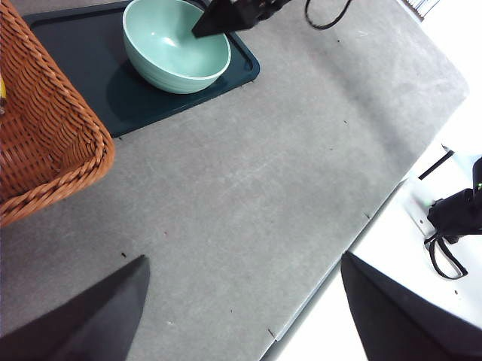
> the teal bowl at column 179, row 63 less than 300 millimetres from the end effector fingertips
no
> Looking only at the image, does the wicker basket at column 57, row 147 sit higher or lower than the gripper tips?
higher
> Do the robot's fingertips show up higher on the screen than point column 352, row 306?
yes
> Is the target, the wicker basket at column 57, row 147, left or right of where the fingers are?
left
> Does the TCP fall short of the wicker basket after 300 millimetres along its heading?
no
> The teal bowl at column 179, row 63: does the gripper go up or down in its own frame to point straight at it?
up
